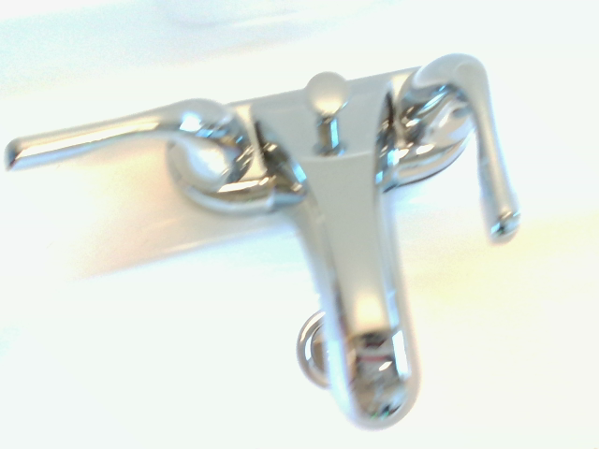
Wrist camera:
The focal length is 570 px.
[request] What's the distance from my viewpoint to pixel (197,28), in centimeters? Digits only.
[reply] 48.0
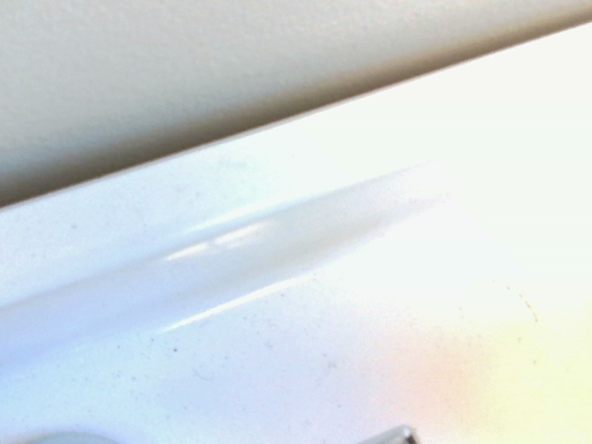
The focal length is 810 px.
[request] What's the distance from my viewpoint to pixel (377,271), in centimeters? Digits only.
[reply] 49.3
